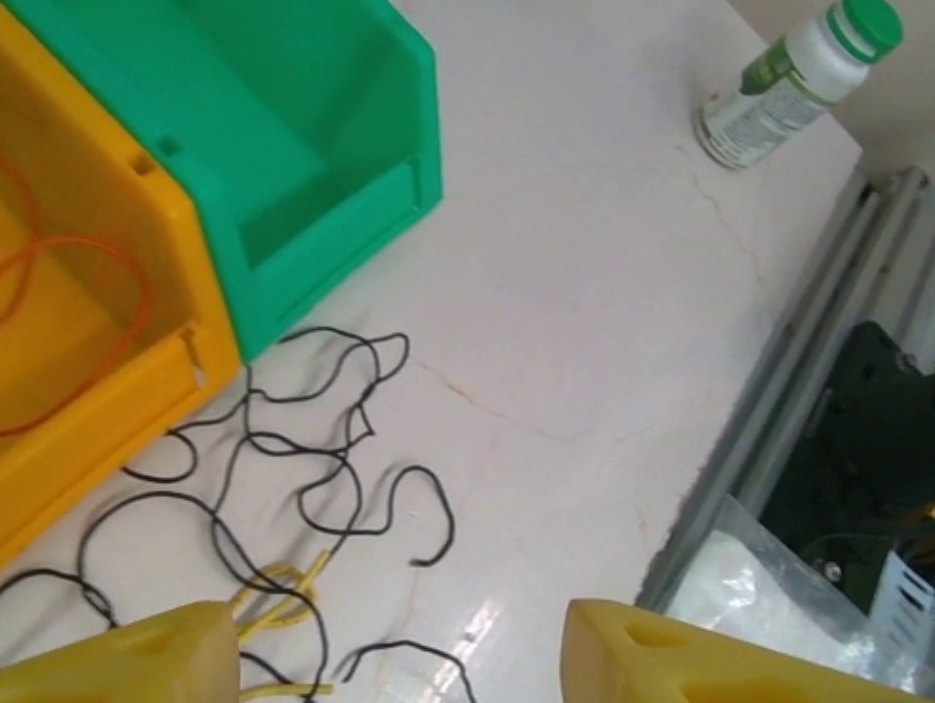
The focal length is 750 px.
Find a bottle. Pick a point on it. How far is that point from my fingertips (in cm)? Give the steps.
Where the fingertips would meet: at (399, 639), depth ≈ 9.4 cm
Bottle: at (787, 85), depth ≈ 41.7 cm
Forward = object depth − fingertip depth = 41.7 − 9.4 = 32.3 cm
Right of the fingertips ≈ 22.3 cm
Down from the fingertips ≈ -18.9 cm
Total distance = √(forward² + right² + down²) = √(32.3² + 22.3² + (-18.9)²) = 43.6 cm
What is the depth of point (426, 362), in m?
0.322
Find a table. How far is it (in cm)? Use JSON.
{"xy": [596, 323], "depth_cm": 37.4}
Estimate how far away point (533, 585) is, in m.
0.304
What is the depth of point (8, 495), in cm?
19.6
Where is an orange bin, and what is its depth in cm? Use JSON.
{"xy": [186, 314], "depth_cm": 23.0}
